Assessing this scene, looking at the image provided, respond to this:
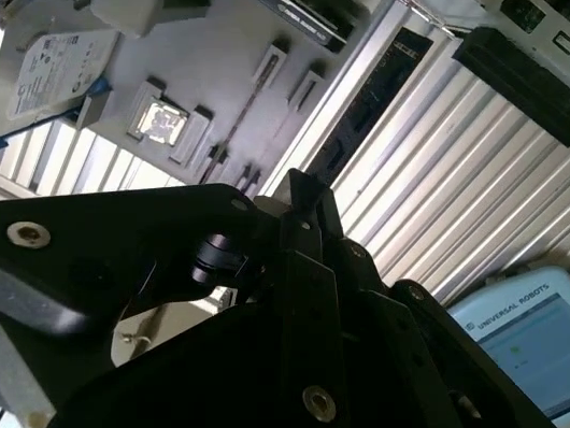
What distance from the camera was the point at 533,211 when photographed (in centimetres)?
40.9

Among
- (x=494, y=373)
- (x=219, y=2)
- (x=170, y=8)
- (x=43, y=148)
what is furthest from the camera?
(x=43, y=148)

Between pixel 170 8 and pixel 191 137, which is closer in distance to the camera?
pixel 170 8

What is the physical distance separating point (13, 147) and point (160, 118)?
162mm

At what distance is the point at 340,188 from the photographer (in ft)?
1.344

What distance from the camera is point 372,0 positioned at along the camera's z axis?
1.094ft

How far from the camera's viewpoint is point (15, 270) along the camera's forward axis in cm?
6.5

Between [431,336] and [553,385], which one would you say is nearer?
[431,336]

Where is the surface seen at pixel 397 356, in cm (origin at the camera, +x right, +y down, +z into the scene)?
(2.1, 2.7, 7.9)

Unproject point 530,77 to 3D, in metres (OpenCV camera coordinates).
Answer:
(0.125, -0.069, 0.213)

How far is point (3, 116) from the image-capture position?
10.38 inches

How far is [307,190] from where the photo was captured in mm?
144

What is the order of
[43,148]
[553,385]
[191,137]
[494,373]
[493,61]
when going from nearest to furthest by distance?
[494,373] < [493,61] < [191,137] < [43,148] < [553,385]

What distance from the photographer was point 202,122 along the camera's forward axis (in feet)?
1.232

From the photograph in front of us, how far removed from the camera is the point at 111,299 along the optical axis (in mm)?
70

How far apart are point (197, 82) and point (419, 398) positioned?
13.47 inches

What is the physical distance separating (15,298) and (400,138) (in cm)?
35.9

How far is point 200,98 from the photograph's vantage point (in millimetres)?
371

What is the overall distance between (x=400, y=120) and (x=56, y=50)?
0.889 ft

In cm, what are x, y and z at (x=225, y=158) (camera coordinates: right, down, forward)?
(-5.5, -5.1, 39.4)

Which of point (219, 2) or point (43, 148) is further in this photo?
point (43, 148)

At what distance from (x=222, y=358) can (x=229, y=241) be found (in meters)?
0.036

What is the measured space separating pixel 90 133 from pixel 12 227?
36.4 cm
